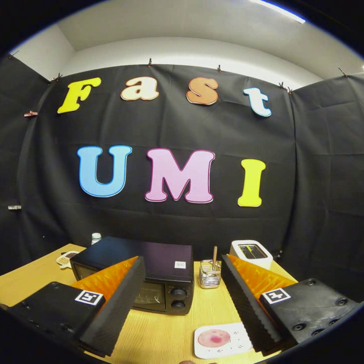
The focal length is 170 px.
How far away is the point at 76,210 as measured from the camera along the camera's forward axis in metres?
0.826

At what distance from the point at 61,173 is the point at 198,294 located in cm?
101.9

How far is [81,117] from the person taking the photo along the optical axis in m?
0.845

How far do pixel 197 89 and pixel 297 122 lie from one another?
789 millimetres

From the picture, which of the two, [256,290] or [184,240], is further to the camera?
[184,240]

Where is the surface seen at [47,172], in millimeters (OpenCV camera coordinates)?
(-849, -83, 791)

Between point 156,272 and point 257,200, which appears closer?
point 156,272

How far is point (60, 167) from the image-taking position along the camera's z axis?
32.46 inches

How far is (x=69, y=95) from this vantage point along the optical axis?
0.835m

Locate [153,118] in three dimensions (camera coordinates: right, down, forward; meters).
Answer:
(-0.163, -0.427, 0.888)

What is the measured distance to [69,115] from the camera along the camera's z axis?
2.749ft

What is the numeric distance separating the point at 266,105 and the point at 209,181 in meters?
0.773

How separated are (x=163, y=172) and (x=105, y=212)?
0.417 m

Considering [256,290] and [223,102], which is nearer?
[256,290]

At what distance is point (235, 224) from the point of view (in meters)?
0.904

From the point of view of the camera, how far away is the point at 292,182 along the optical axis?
954mm

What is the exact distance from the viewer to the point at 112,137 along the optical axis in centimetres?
86.3
